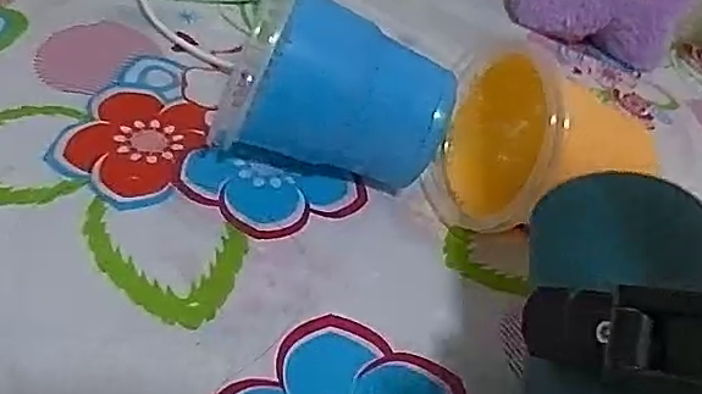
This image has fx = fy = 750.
If you average the pixel positions of the orange cup at [528, 129] and the blue cup at [324, 90], is the result to the left or right of the orange cup at [528, 129]?
left
Suppose the planner mirrors the frame horizontally. Which side, left or right, holds the orange cup at [528, 129]?
left
